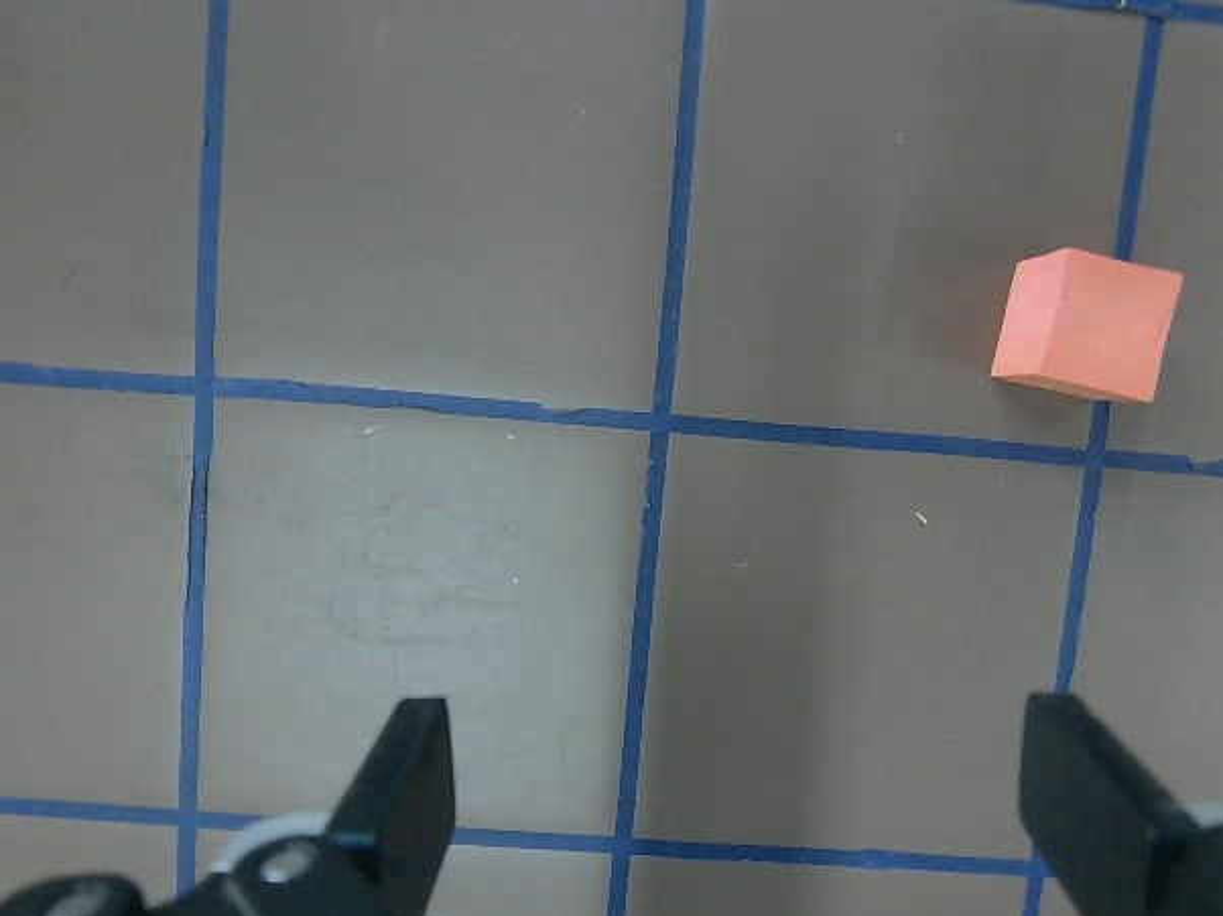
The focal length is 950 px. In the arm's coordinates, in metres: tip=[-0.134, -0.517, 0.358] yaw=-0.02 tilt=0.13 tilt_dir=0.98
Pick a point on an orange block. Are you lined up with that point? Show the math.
Orange block: pixel (1085, 323)
Where the gripper would land: (658, 492)
Error right in the picture ≈ 0.202 m
Error up in the picture ≈ 0.084 m
Picture right, in the arm's axes = (cos(yaw), sin(yaw)) = (cos(-0.02), sin(-0.02)) = (1.000, -0.020)
Picture up, in the arm's axes = (-sin(yaw), cos(yaw)) = (0.020, 1.000)
Move = error right × picture right + error up × picture up = 0.202 × (1.000, -0.020) + 0.084 × (0.020, 1.000) = (0.204, 0.080) m
Goal = tip + move = (-0.134, -0.517) + (0.204, 0.080) = (0.070, -0.437) m
Length of the move = √(0.204² + 0.080²) = 0.219 m
Lined up (within 0.02 m)? 0.219 ≥ 0.02, so no
